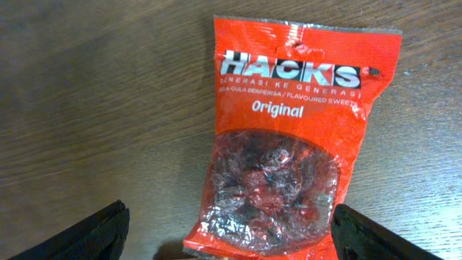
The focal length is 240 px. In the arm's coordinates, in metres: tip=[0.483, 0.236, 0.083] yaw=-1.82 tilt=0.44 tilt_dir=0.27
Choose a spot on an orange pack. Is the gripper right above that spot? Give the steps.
Orange pack: pixel (304, 74)
Spot straight below the gripper: (248, 181)
Offset right in the picture ~ 0.033 m
Offset up in the picture ~ 0.066 m
Picture right, in the arm's axes = (cos(yaw), sin(yaw)) = (cos(-1.82), sin(-1.82)) = (-0.247, -0.969)
Picture up, in the arm's axes = (-sin(yaw), cos(yaw)) = (0.969, -0.247)
Move = offset right * picture right + offset up * picture up = 0.033 * (-0.247, -0.969) + 0.066 * (0.969, -0.247) = (0.056, -0.048) m
New position = tip + move = (0.483, 0.236) + (0.056, -0.048) = (0.539, 0.188) m
Length of the move = sqrt(0.056**2 + (-0.048)**2) = 0.074 m
Lined up (within 0.02 m)? 0.074 >= 0.02, so no
